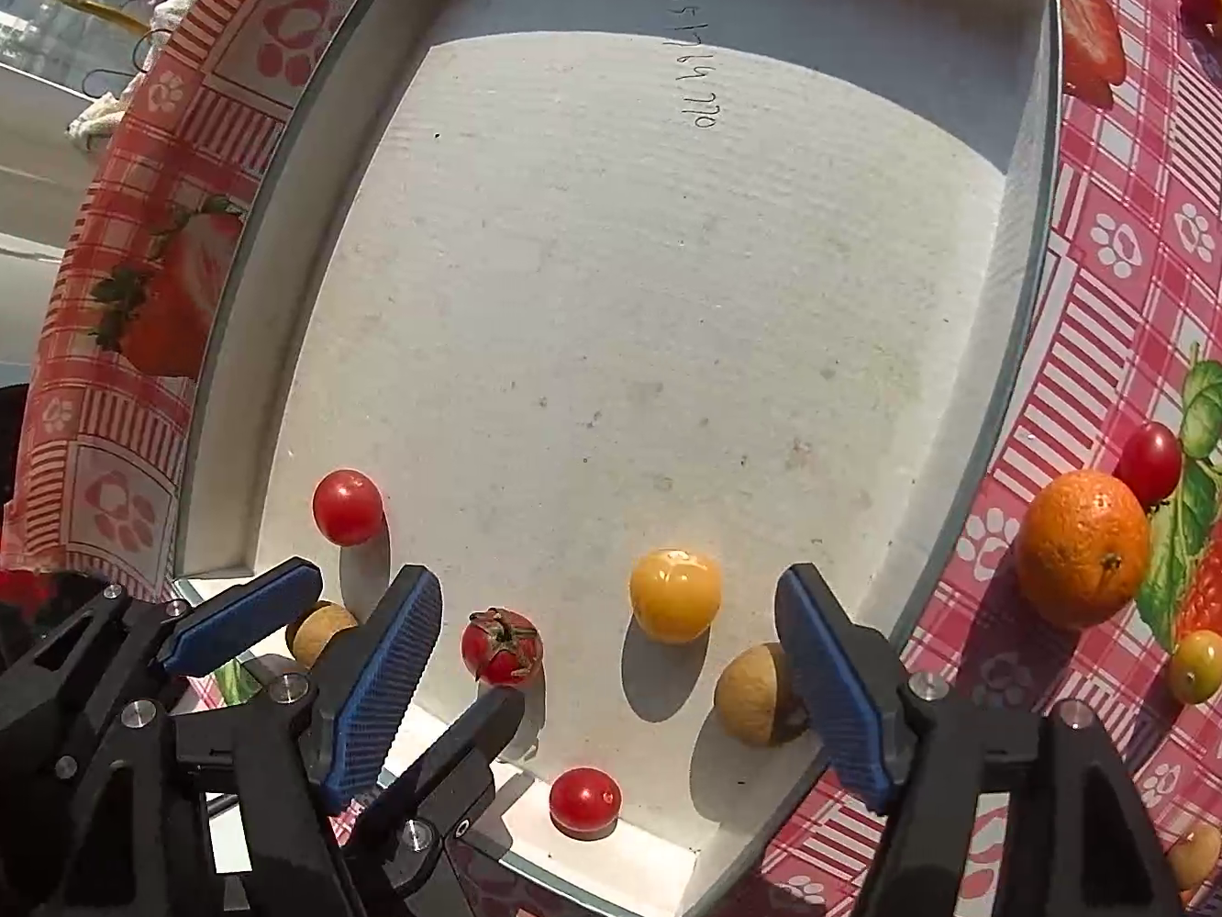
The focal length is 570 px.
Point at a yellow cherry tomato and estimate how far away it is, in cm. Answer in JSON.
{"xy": [676, 594], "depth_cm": 12.2}
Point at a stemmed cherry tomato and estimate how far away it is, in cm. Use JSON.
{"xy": [502, 647], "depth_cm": 13.2}
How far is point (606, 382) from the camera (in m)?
0.14
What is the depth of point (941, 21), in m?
0.11
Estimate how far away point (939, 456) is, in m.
0.11
